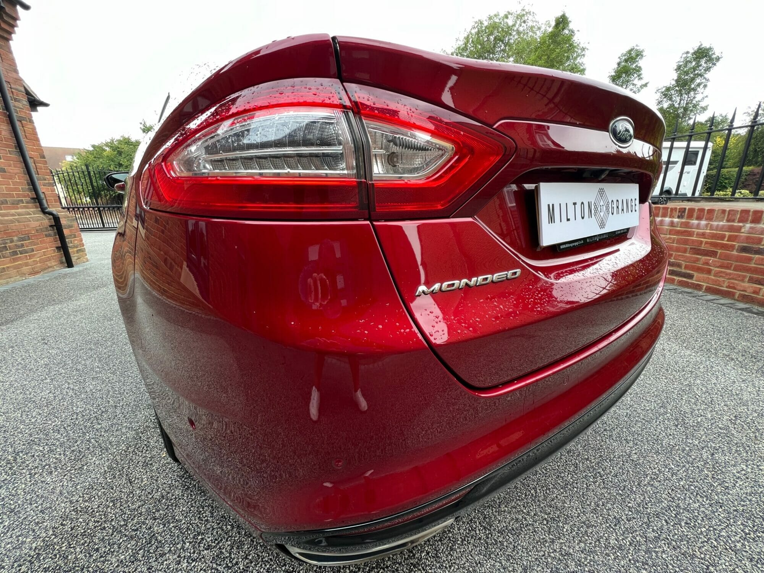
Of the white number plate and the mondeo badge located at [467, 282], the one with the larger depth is the white number plate.
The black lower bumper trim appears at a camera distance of 73.1 centimeters.
